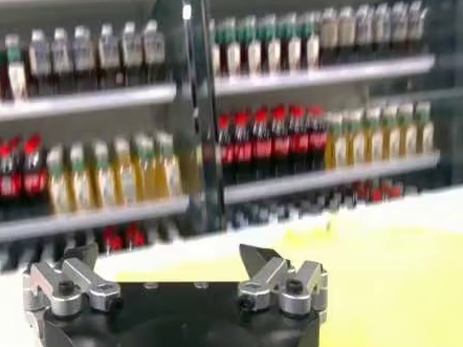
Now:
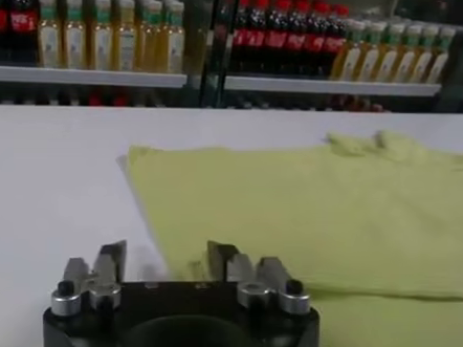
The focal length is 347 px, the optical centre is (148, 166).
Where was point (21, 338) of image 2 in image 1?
out of view
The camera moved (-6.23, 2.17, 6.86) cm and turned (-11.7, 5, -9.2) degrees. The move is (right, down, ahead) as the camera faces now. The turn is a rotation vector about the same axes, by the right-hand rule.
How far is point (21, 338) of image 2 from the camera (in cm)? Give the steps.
Same point in image 1: out of view, so can't triangulate
Depth by eye ≈ 19.5 cm
